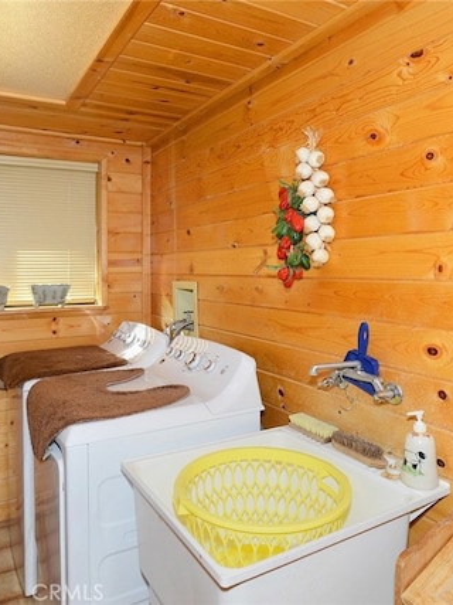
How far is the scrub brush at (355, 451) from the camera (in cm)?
135.4
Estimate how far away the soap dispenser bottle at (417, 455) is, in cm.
118.6
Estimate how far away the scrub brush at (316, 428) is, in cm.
153.2
